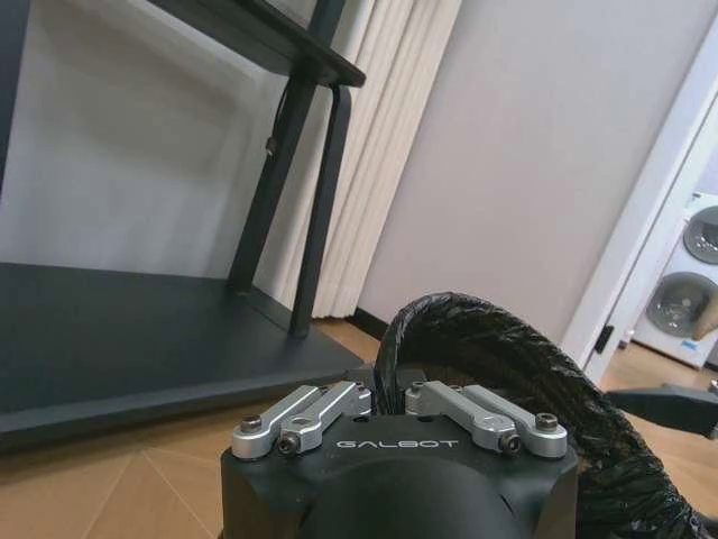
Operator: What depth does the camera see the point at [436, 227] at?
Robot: approx. 126.1 cm
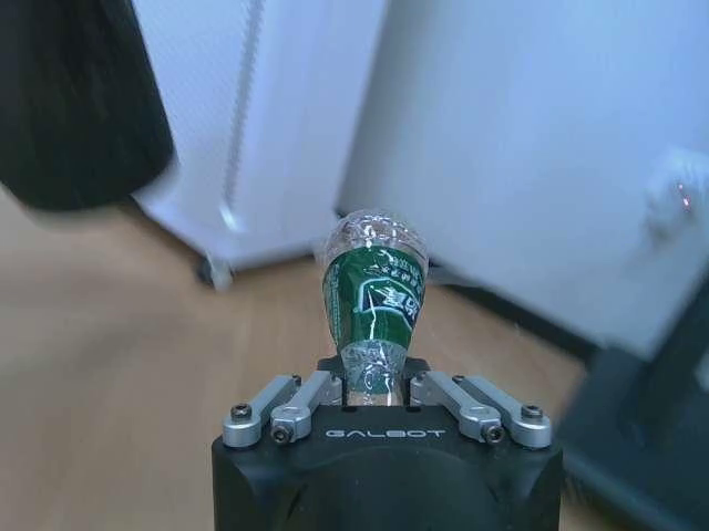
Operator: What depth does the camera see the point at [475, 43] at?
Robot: approx. 79.8 cm
